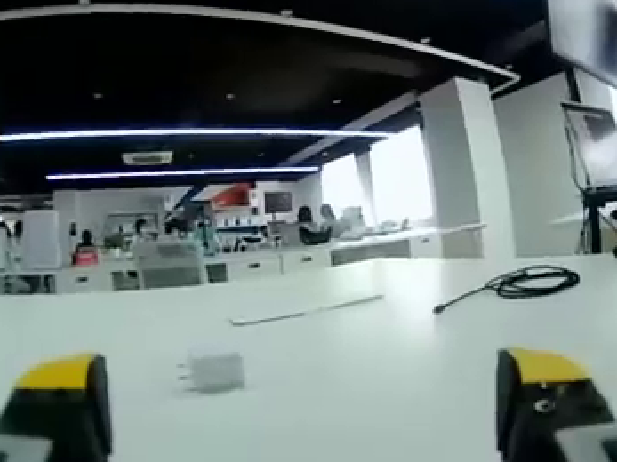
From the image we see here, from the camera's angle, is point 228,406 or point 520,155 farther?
point 520,155

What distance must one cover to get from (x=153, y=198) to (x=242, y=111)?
2.219 meters

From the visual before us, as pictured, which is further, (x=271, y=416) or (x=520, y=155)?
(x=520, y=155)

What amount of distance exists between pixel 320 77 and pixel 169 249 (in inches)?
117.44

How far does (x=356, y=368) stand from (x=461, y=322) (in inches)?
7.02

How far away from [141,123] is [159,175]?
1298mm

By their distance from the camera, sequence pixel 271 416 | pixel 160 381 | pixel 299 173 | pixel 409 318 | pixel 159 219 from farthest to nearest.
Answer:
pixel 299 173 > pixel 159 219 > pixel 409 318 > pixel 160 381 > pixel 271 416

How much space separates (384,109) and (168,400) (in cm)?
566.9

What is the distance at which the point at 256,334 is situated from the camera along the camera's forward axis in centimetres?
53.3

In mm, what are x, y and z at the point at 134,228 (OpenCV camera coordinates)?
(-2784, 12, 5564)

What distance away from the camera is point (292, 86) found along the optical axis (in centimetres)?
431.3

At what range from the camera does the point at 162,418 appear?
0.268 metres

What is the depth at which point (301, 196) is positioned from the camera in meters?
6.457

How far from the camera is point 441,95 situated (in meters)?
4.492

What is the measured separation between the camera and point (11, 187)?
4.881m

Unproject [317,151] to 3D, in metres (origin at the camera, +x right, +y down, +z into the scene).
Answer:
(0.154, -1.342, 6.285)

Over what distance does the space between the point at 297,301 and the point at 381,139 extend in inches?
228.55

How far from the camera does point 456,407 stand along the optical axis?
9.59 inches

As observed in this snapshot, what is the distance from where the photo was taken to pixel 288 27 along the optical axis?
3.064 meters

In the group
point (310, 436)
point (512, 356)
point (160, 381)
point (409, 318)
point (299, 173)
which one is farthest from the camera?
point (299, 173)

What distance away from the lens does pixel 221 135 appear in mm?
5467

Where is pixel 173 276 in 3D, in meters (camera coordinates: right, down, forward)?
(-0.806, 0.286, 2.147)

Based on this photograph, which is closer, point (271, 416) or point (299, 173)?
point (271, 416)
